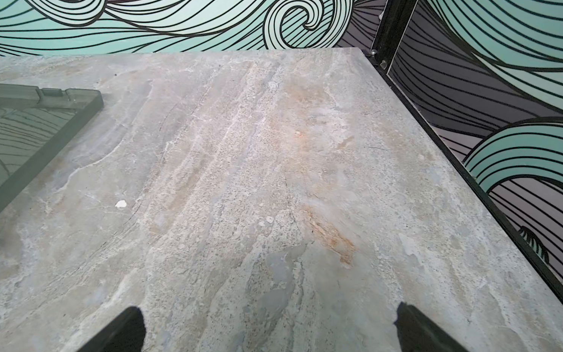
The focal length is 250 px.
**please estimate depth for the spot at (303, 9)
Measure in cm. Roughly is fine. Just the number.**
40

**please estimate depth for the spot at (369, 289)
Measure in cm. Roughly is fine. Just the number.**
18

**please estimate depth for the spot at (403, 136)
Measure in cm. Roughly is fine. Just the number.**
29

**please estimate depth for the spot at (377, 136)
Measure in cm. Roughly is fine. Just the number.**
29

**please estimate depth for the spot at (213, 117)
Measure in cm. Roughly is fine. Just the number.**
28

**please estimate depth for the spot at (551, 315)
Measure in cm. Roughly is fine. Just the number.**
18

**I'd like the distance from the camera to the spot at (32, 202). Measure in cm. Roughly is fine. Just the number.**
19

